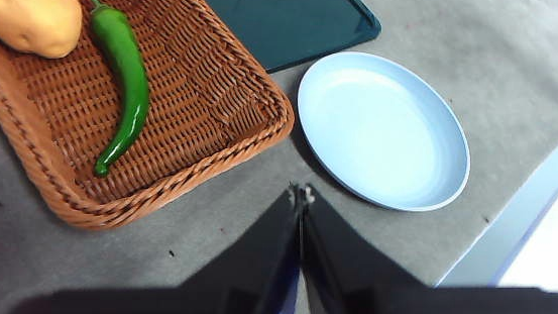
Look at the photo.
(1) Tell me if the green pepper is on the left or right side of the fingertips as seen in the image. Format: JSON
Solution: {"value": "left"}
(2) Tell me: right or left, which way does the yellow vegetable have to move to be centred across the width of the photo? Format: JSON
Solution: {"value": "right"}
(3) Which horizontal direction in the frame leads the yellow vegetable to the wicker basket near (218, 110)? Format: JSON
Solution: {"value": "right"}
